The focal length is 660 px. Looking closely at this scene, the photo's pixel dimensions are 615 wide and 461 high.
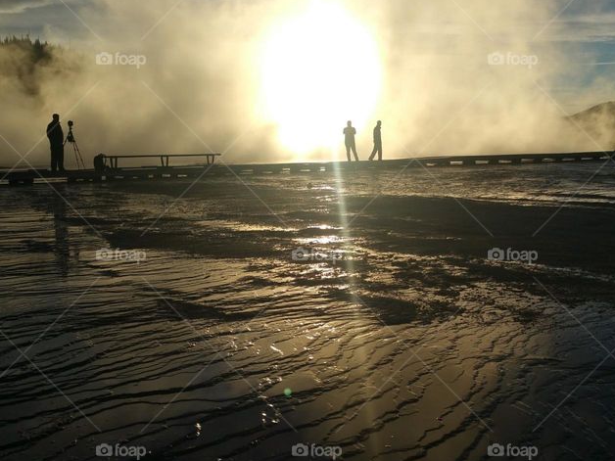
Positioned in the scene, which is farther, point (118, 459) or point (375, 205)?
point (375, 205)

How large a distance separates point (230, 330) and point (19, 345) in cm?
147

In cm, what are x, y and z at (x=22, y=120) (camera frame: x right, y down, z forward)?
(-3110, -1195, 7098)

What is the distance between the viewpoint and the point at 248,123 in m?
71.7

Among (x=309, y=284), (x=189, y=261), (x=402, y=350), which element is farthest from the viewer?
(x=189, y=261)

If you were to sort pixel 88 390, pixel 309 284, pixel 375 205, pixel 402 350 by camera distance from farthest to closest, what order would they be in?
1. pixel 375 205
2. pixel 309 284
3. pixel 402 350
4. pixel 88 390

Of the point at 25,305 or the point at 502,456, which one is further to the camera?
the point at 25,305

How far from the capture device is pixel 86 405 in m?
3.51

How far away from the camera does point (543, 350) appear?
14.5 feet

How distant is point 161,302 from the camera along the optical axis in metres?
5.82

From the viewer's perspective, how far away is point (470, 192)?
18550 mm

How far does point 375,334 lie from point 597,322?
177 cm

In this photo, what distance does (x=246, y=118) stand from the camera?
71.3m

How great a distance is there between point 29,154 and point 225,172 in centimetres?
4578

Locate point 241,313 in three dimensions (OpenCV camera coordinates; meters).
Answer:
(-0.55, 0.69, 5.41)

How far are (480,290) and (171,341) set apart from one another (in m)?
3.09

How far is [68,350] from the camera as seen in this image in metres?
4.42

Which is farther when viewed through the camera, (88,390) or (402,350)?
(402,350)

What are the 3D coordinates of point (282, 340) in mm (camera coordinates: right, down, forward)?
(-178, 778, 4662)

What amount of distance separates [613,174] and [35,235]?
23.2 metres

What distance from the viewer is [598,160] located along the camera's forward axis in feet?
142

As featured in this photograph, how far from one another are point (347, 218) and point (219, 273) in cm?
556

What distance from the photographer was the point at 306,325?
506 centimetres
